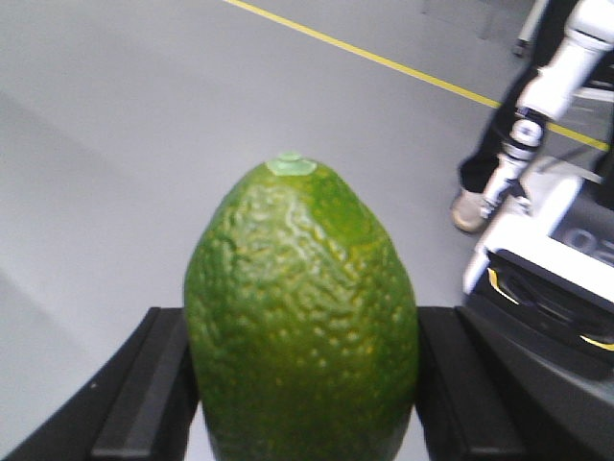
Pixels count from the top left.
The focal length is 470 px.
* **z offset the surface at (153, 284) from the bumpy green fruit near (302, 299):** 128 centimetres
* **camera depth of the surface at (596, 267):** 109 centimetres
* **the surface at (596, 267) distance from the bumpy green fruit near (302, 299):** 119 centimetres
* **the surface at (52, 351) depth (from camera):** 122 centimetres
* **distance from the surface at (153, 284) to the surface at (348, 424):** 136 centimetres
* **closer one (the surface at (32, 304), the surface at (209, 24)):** the surface at (32, 304)
